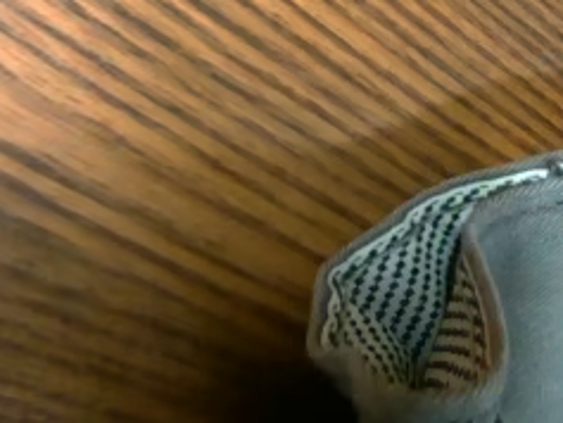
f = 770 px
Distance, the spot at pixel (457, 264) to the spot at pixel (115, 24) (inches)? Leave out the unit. 2.0
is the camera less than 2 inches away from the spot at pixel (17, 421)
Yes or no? no
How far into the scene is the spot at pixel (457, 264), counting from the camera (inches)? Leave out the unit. 3.9
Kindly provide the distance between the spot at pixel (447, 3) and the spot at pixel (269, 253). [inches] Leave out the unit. 1.6
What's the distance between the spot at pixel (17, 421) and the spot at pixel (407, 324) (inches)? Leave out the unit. 1.7
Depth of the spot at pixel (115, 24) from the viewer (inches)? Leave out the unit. 3.3
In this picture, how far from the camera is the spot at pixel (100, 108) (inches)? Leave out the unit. 3.4
